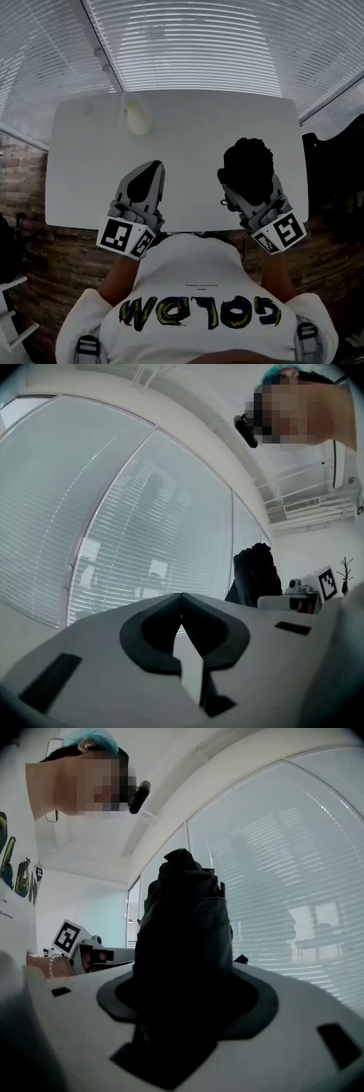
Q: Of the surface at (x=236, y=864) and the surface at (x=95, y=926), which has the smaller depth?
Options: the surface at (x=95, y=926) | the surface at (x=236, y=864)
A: the surface at (x=236, y=864)
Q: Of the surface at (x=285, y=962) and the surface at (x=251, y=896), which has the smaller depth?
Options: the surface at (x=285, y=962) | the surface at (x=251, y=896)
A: the surface at (x=285, y=962)
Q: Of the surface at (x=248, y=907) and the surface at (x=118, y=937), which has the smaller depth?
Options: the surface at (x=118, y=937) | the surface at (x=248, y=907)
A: the surface at (x=248, y=907)
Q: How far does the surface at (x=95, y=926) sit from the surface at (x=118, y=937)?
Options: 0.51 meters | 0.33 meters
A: 0.51 meters
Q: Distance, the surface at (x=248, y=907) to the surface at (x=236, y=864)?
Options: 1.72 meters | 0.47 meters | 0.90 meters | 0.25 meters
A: 0.25 meters
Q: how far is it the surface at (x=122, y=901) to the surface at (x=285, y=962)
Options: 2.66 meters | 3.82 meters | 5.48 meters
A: 2.66 meters
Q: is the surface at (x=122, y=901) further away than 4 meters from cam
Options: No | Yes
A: No
